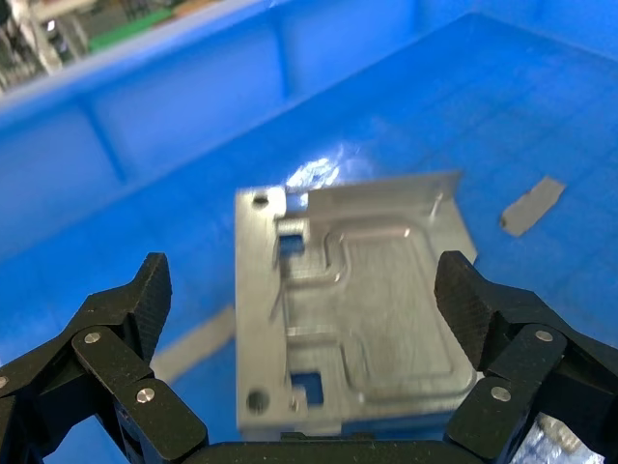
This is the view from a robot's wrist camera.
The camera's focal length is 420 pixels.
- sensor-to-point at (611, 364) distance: 10.2 cm
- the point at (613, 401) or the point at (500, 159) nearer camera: the point at (613, 401)
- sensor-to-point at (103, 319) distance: 11.3 cm
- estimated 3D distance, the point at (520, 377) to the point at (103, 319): 10.5 cm
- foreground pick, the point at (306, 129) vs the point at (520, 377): the point at (520, 377)
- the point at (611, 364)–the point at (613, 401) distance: 0.8 cm
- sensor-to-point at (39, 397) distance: 9.0 cm
